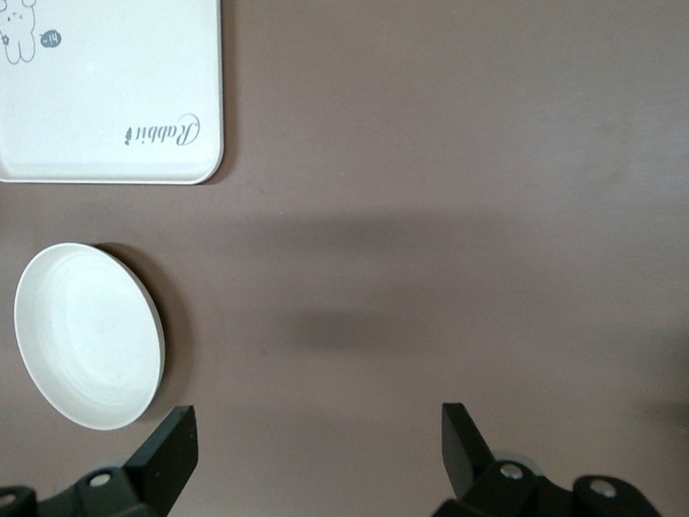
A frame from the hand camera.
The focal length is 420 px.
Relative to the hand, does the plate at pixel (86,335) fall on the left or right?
left
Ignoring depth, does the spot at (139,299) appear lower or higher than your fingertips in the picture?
higher
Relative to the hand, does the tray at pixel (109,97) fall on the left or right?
left
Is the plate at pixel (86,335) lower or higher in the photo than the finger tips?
higher
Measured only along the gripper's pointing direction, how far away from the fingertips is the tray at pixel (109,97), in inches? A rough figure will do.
10
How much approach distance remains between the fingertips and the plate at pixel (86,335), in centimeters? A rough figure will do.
28
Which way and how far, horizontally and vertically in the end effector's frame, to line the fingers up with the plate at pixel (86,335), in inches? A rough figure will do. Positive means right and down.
[-11, 2]
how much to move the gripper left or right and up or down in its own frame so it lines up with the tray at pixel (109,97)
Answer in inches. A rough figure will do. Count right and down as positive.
[-8, -7]
